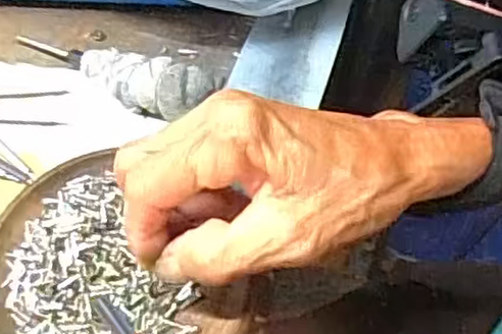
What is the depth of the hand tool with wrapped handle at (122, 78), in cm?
36.5
